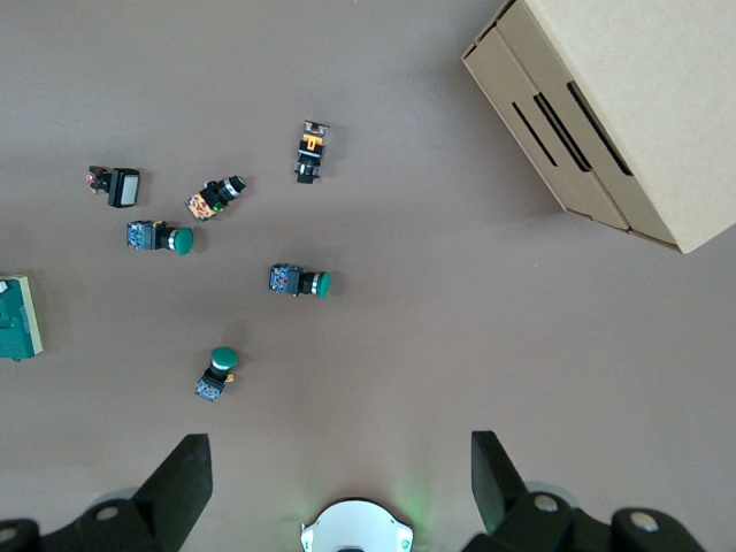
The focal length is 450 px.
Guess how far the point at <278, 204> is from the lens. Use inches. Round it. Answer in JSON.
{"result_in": 24}
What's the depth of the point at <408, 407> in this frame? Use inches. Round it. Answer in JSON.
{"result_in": 27}
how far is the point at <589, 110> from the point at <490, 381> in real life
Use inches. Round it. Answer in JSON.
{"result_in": 17}
